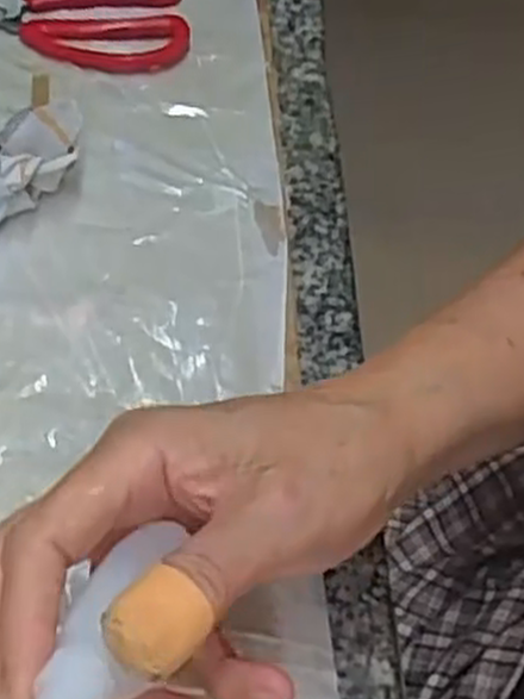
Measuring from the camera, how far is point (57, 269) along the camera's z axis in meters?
0.400

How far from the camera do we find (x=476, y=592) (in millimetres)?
421

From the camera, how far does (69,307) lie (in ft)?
1.275

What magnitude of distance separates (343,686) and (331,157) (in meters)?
0.267

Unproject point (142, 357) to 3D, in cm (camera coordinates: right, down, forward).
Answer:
(-4.9, 0.3, 37.8)

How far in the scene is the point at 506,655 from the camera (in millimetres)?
389

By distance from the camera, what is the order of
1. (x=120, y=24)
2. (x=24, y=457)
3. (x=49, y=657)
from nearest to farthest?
(x=49, y=657) < (x=24, y=457) < (x=120, y=24)

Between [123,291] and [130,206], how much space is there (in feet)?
0.168

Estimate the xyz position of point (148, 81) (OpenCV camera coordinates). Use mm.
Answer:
(-59, -138, 487)

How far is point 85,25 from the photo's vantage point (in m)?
0.505

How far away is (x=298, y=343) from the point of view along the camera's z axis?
1.309 feet

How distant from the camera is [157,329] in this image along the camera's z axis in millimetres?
388

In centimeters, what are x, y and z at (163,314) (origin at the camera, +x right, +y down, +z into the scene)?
(-4.2, -1.4, 39.3)

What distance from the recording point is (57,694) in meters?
0.213

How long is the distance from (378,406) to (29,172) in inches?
7.97

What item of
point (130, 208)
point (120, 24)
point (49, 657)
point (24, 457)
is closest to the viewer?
point (49, 657)

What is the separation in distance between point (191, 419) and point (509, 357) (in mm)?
115

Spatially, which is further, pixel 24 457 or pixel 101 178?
pixel 101 178

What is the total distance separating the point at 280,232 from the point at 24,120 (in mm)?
126

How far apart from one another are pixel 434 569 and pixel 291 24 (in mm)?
318

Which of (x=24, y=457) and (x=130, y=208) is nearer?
(x=24, y=457)

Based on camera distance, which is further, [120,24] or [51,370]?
[120,24]

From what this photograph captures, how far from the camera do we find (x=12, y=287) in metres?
0.395
